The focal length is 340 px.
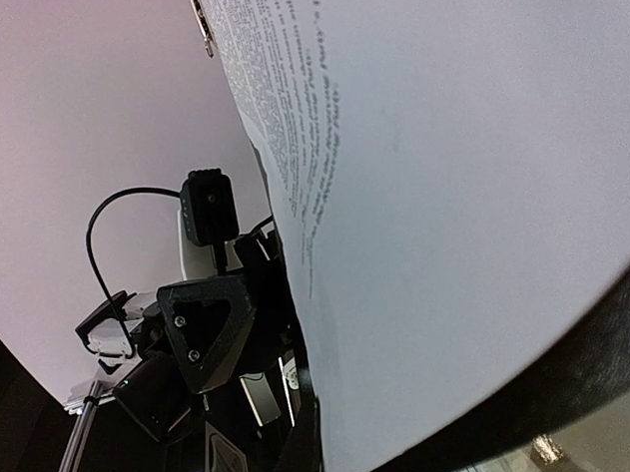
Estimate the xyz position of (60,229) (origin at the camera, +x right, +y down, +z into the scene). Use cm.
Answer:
(-54.6, -1.4, 59.1)

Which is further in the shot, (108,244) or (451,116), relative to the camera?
(108,244)

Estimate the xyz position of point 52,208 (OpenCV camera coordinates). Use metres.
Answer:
(-0.554, -0.058, 0.571)

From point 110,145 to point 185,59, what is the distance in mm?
217

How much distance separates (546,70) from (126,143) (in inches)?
26.57

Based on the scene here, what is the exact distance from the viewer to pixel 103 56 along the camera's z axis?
0.496 meters

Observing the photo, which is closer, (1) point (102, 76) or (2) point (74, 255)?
(1) point (102, 76)

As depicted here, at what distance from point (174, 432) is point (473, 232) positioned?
0.275m

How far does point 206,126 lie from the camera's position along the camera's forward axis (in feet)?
1.931

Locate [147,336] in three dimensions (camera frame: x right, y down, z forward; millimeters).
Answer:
(-170, 102, 307)

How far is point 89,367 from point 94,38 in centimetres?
77.9

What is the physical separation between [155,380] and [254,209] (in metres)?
0.467

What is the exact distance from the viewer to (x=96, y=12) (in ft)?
1.505

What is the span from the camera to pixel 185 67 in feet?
1.769

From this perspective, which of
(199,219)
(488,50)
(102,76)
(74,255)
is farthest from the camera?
(74,255)

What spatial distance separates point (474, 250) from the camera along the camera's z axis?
6.0 cm

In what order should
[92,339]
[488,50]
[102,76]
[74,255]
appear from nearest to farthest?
[488,50], [92,339], [102,76], [74,255]

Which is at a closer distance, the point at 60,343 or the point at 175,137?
the point at 175,137

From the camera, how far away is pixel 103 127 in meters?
0.545

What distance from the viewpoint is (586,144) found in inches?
1.57

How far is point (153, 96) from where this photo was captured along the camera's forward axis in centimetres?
54.7

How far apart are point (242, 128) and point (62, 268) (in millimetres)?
513

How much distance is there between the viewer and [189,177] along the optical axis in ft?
0.766
